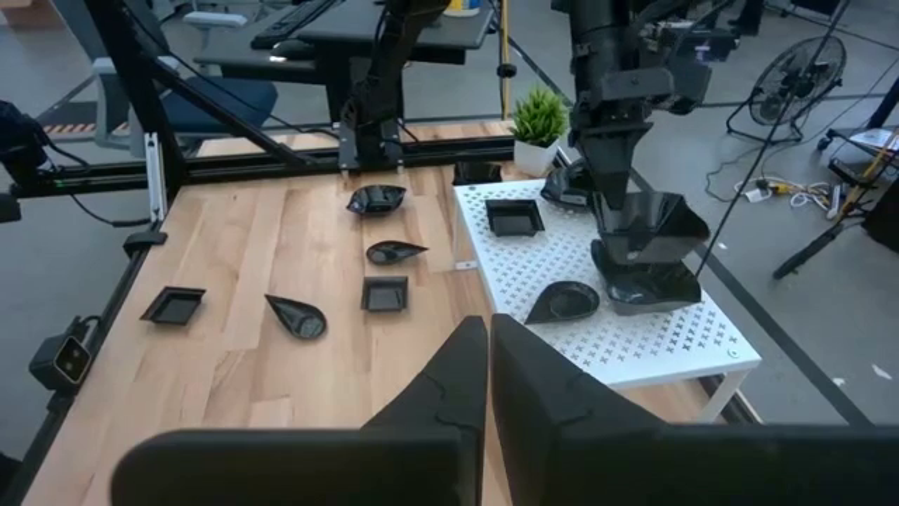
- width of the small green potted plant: 8.7 centimetres.
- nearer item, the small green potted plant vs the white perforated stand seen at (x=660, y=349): The white perforated stand.
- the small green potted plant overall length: 14.8 centimetres.
